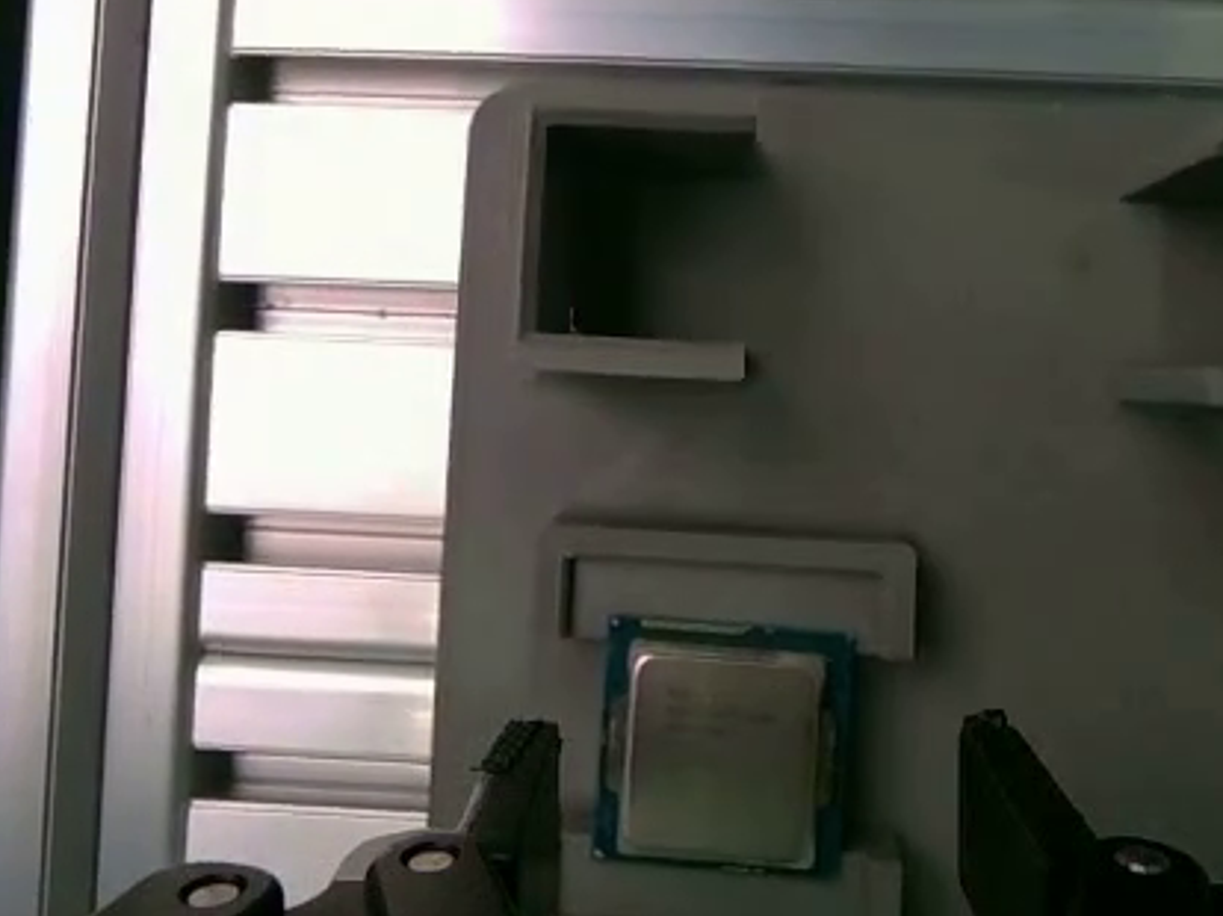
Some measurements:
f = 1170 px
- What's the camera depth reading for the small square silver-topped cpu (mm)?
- 175 millimetres
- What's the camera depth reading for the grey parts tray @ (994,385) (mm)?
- 190 millimetres
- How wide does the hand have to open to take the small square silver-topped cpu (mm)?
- 29 millimetres
